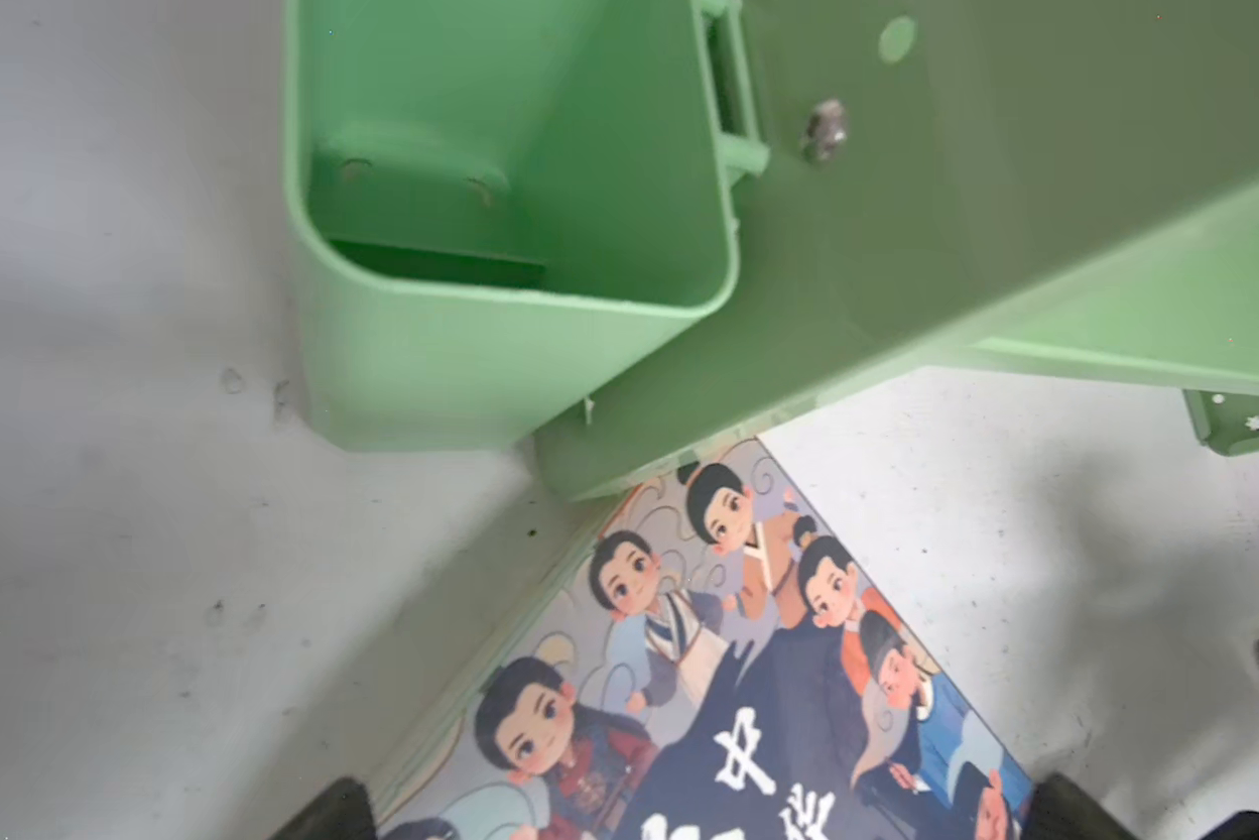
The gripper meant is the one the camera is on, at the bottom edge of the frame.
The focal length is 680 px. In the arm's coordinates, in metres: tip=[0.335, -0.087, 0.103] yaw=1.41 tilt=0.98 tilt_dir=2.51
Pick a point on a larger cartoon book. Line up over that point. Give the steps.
Larger cartoon book: at (697, 835)
Spot straight below the gripper: (518, 776)
Error right in the picture: about 0.046 m
Error up in the picture: about -0.015 m
Picture right, in the arm's axes = (cos(yaw), sin(yaw)) = (cos(1.41), sin(1.41)) = (0.160, 0.987)
Picture up, in the arm's axes = (-sin(yaw), cos(yaw)) = (-0.987, 0.160)
Move = error right * picture right + error up * picture up = 0.046 * (0.160, 0.987) + (-0.015) * (-0.987, 0.160) = (0.022, 0.043) m
New position = tip + move = (0.335, -0.087) + (0.022, 0.043) = (0.357, -0.044) m
Length of the move = sqrt(0.022^2 + 0.043^2) = 0.048 m
Lined up already (within 0.02 m)? 0.048 >= 0.02, so no
